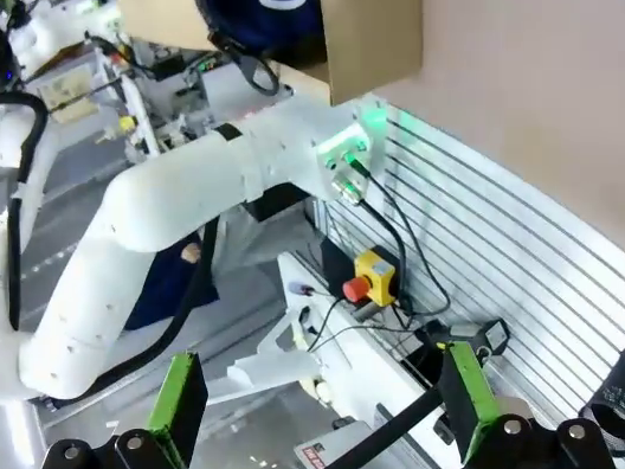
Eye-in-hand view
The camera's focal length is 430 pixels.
At what distance from the camera does the spot at pixel (128, 257) appear?
1. 90.9 cm 2. 283.0 cm 3. 160.4 cm 4. 51.6 cm

4

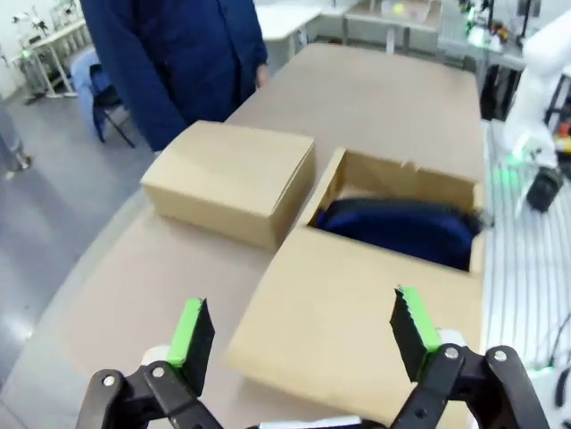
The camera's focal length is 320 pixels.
At what distance from the camera does the spot at pixel (199, 317) appear?
1. 21.3 cm 2. 11.5 cm 3. 39.3 cm 4. 6.2 cm

2

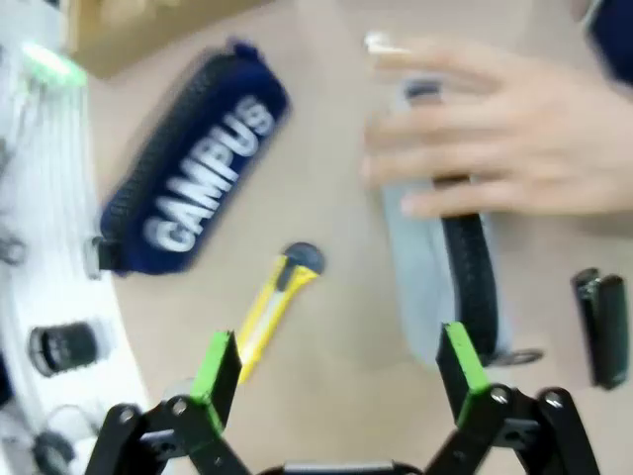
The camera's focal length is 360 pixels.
At what distance from the camera does the spot at pixel (321, 154) appear?
1. 15.7 cm 2. 65.2 cm 3. 32.0 cm

3

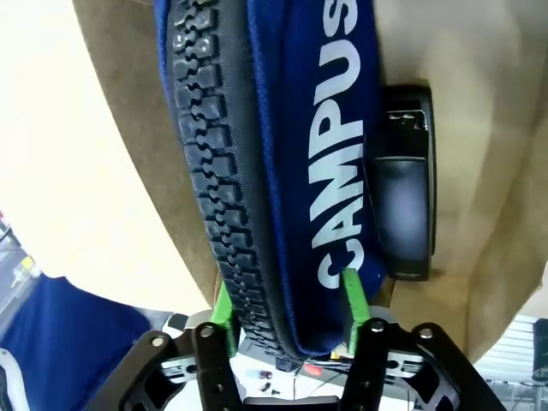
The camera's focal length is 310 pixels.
At what distance from the camera does the spot at pixel (539, 240) appear?
1. 17.3 cm 2. 5.4 cm 3. 9.7 cm 4. 30.9 cm

3

